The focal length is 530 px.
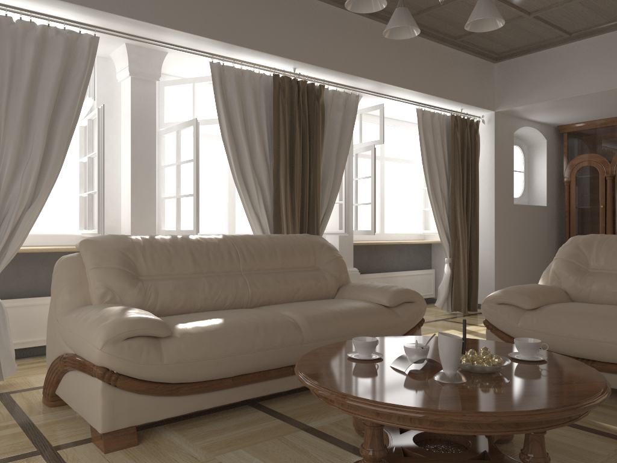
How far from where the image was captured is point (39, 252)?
3.95 m

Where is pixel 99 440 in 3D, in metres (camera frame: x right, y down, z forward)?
(-0.88, 0.88, 2.24)

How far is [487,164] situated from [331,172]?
94.3 inches

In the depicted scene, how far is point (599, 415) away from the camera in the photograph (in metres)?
2.66

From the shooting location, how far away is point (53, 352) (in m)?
2.76

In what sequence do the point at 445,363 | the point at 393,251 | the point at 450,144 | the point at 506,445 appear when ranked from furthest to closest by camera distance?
the point at 393,251
the point at 450,144
the point at 506,445
the point at 445,363

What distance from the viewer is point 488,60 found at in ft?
19.9

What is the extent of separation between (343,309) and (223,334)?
0.83 metres

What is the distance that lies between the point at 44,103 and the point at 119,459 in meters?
2.23

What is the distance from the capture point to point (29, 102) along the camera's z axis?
3276 millimetres

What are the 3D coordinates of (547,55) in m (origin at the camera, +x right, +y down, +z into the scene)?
(2.54, -1.87, 5.69)

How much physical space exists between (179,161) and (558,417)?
353 centimetres

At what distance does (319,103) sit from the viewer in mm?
4608

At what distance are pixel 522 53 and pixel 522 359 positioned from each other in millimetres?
4676

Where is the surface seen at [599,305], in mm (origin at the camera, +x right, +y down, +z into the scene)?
(1717, 435, 3149)

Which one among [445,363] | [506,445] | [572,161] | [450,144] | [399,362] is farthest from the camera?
[572,161]

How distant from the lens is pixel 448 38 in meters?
5.43

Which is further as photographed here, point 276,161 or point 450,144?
point 450,144

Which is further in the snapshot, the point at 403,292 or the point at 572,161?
the point at 572,161

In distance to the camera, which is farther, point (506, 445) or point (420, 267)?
point (420, 267)

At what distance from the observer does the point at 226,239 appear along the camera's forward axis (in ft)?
11.1

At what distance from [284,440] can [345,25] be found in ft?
11.9

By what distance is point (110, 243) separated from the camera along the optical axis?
292 centimetres
